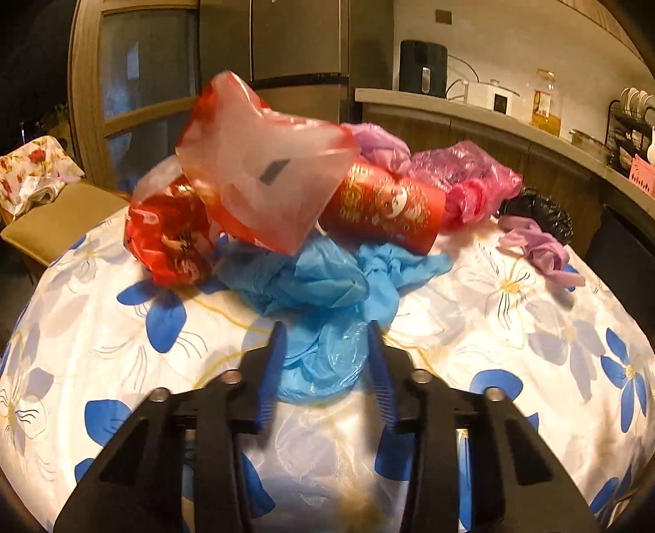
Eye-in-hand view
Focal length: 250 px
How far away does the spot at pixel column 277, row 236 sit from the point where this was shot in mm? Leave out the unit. 108
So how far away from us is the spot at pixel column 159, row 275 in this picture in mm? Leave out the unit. 123
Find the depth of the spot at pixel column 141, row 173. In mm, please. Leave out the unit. 848
